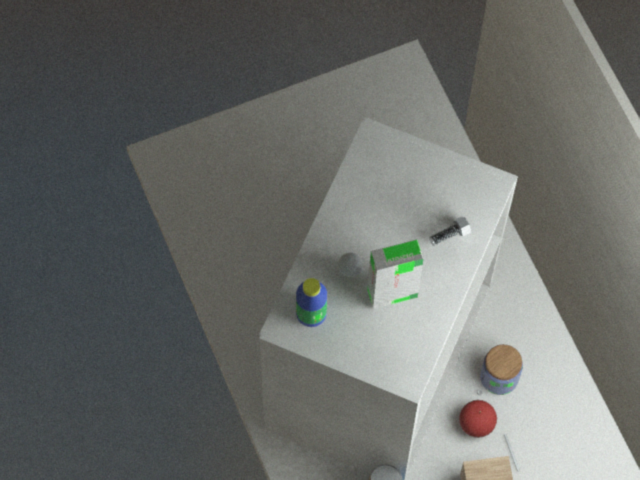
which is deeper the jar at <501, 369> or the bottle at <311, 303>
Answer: That's the jar.
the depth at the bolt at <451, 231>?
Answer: Looks like 10.9 ft.
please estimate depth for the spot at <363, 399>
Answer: 10.8 ft, roughly.
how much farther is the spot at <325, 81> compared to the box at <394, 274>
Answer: Just about 2.9 ft.
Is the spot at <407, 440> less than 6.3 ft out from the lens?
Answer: No
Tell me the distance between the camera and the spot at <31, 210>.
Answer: Its depth is about 16.3 ft.
